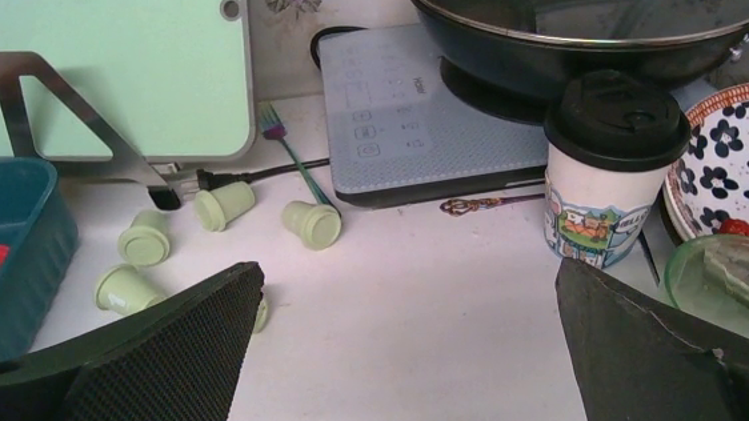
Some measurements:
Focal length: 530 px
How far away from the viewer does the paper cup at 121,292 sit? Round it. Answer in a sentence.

The depth is 14 inches.

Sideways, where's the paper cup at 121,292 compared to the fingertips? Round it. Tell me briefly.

Looks like 8 inches left.

